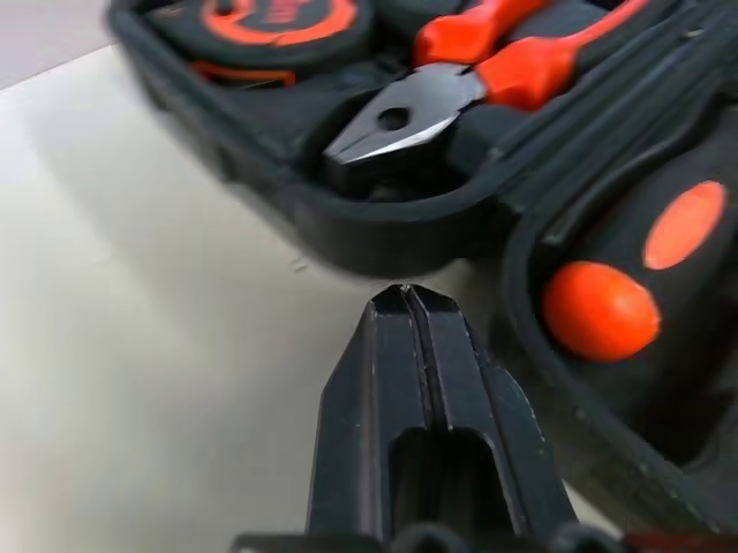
Q: Farther one, the hinge at pixel (406, 297) or the point at (660, 461)?
A: The hinge at pixel (406, 297)
Q: Report the depth value at the point at (483, 121).
A: Approximately 0.099 meters
Q: How far back from the point at (549, 192) is the point at (367, 62) along the optical axis?
A: Approximately 0.030 meters
Q: What depth does the camera see the point at (668, 254) at?
A: Approximately 0.089 meters
Q: Find the distance between the point at (564, 259) and the camera.
A: Approximately 0.090 meters
Q: depth from camera for the point at (608, 149)
A: Approximately 0.096 meters
